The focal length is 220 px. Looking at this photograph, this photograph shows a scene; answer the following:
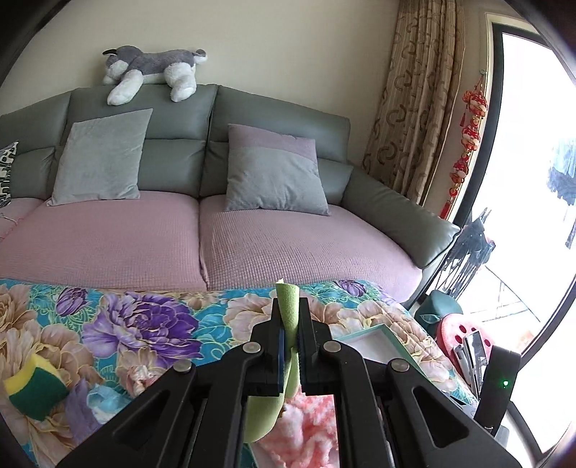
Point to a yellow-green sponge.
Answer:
(32, 390)

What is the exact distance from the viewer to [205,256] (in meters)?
0.524

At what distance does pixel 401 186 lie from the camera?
3.628 ft

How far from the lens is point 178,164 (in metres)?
0.755

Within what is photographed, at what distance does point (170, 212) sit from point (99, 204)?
256mm

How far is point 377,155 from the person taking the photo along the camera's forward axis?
4.616ft

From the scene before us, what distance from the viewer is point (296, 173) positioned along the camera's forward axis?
2.618 feet

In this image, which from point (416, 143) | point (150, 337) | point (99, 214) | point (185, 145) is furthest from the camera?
point (416, 143)

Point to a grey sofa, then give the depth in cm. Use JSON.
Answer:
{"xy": [281, 107], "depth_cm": 91.9}

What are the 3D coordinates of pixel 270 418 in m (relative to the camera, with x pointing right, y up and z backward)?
(-0.009, -0.099, -0.100)

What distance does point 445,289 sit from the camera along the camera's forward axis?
1.350 m

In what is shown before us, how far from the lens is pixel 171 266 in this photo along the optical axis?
0.425 meters

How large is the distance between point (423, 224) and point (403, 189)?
0.386 m

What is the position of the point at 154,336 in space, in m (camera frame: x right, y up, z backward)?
(-0.197, -0.132, -0.266)

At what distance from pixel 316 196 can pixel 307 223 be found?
0.158 meters

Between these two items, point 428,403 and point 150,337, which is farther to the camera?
point 150,337

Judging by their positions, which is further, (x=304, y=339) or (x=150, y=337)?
(x=150, y=337)

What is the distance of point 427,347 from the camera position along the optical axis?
353mm

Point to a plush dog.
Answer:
[151,68]

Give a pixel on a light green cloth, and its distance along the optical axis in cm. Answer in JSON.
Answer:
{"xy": [288, 309], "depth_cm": 9.5}

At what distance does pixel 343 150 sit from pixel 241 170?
2.310 ft
